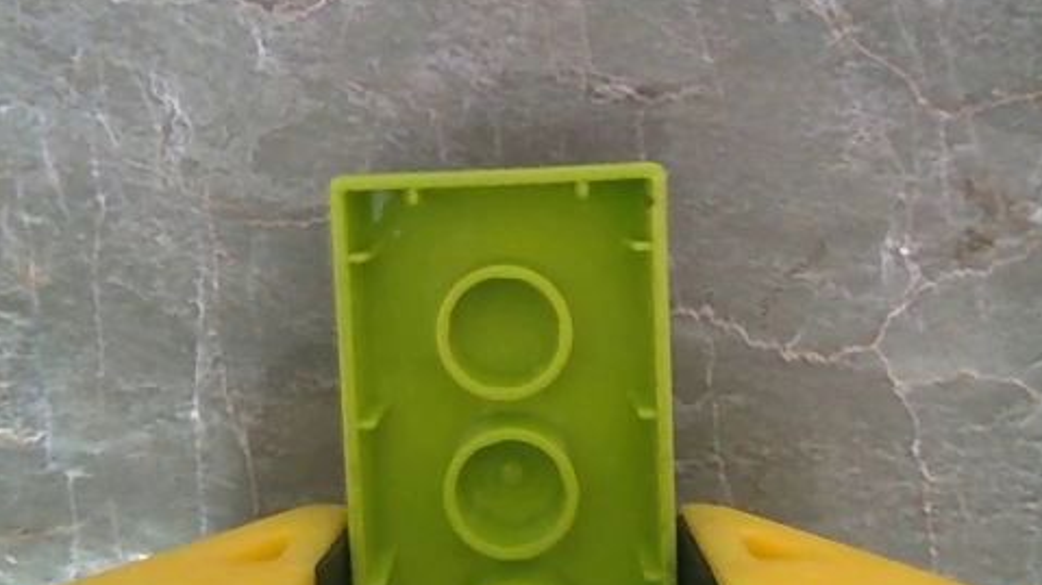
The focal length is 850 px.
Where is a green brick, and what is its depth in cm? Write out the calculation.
Pixel: (501, 294)
Edges: (349, 470), (670, 457)
Size in pixels = sqrt((670 - 349)^2 + (470 - 457)^2) = 321 px
Physical size ≈ 3.1 cm
Depth = focal length * physical size / size in pixels = 850 * 3.1 / 321 = 8.2 cm
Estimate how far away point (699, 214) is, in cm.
9.4
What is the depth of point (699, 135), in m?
0.093
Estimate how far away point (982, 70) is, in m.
0.092
